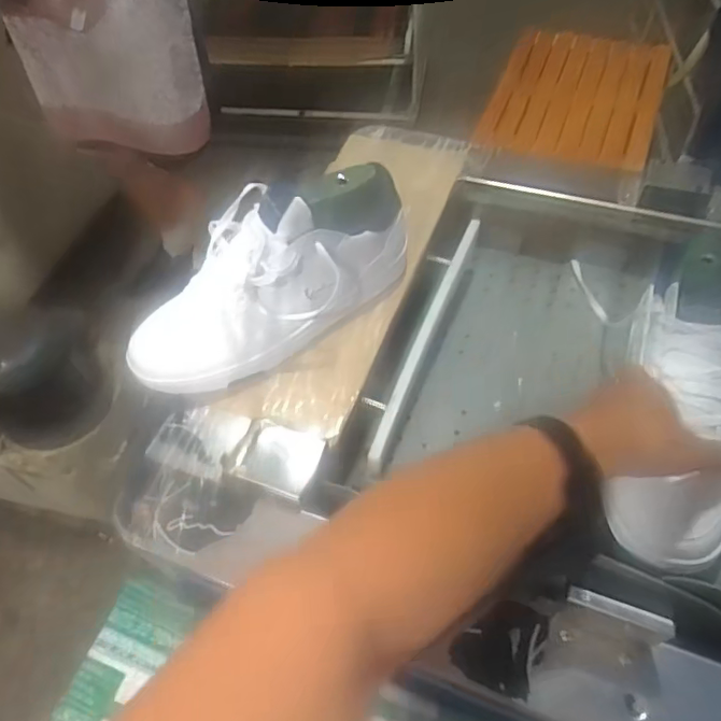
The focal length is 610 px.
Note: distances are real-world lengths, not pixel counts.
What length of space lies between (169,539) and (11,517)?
1032 mm

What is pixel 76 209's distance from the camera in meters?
1.666

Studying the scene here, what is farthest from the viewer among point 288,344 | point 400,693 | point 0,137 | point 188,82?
point 0,137

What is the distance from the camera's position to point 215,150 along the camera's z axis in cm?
178.7

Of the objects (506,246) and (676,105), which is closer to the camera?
(506,246)

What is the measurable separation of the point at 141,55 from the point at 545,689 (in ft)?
3.775

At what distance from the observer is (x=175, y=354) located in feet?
1.825

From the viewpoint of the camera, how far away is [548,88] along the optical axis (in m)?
1.047

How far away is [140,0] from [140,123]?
0.775 feet

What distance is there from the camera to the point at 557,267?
729 mm

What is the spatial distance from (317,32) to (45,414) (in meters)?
1.316

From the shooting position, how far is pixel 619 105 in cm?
102.6

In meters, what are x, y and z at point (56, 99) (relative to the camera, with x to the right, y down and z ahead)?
(-0.583, -0.500, 1.165)

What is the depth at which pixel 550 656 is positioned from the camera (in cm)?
42.8

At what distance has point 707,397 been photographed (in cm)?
48.0

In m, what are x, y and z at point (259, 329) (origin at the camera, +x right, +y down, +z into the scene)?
(-0.091, -0.028, 0.551)

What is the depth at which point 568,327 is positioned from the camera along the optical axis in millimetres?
670

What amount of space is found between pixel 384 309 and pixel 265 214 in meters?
0.153

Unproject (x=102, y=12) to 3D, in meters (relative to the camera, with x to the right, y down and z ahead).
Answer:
(-0.433, -0.585, 1.021)

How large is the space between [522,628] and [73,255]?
1617mm

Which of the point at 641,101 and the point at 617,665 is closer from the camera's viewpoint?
the point at 617,665

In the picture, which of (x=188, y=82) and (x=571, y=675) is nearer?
(x=571, y=675)

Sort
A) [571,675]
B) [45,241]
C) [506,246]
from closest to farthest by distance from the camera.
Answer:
[571,675]
[506,246]
[45,241]
